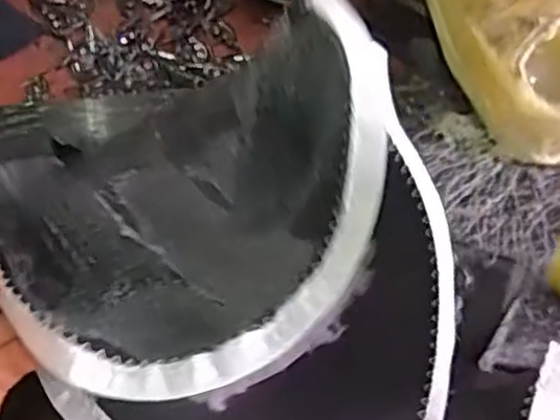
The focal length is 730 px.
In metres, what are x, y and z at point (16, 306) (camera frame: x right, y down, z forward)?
(-0.113, 0.041, 0.302)

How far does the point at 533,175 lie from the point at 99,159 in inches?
11.07

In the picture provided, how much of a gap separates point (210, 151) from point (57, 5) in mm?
273

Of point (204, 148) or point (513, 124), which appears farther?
point (513, 124)

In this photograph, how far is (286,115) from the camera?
1.150 feet

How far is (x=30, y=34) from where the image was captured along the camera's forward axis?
0.539 metres

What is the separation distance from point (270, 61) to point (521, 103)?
0.171 m

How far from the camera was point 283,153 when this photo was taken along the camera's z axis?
338 mm

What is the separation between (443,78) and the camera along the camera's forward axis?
0.524 metres

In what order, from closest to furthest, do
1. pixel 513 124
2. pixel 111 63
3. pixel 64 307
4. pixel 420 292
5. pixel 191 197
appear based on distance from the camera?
pixel 64 307
pixel 191 197
pixel 420 292
pixel 513 124
pixel 111 63

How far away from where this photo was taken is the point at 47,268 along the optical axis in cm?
30.8

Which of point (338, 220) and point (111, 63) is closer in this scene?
point (338, 220)

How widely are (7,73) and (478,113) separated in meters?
0.323

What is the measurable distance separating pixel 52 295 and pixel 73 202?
0.163 feet

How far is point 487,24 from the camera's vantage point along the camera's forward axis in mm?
489

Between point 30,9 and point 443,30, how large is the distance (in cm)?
29.6

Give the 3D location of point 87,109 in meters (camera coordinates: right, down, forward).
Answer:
(-0.130, -0.067, 0.494)

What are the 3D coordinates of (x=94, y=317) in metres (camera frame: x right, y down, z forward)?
(-0.077, 0.044, 0.293)

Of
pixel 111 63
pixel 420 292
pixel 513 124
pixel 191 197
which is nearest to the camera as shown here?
pixel 191 197

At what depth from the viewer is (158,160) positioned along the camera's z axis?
0.351 meters

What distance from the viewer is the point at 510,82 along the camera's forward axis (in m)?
0.471

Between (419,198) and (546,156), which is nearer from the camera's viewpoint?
(419,198)

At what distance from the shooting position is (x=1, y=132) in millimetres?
476
